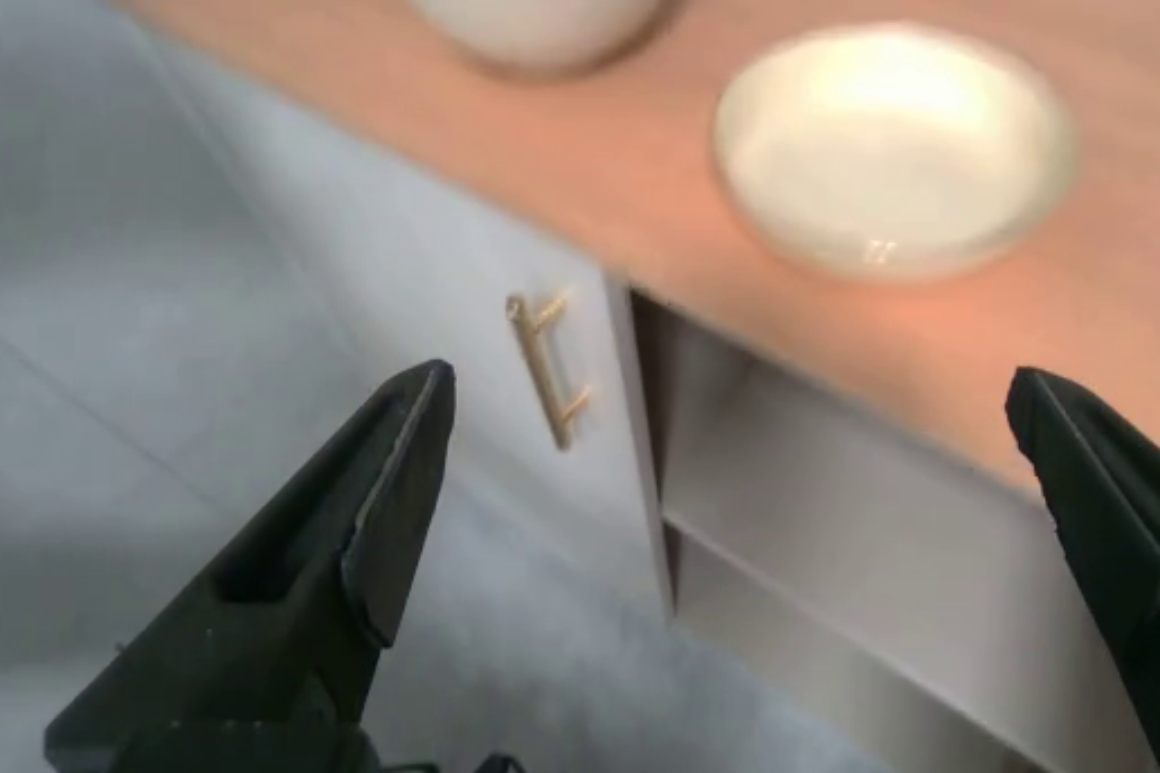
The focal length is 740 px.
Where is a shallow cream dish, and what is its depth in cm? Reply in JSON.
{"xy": [895, 149], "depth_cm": 34.0}
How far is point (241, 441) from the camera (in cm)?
77.6
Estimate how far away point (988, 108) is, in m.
0.333
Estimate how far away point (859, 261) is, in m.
0.283
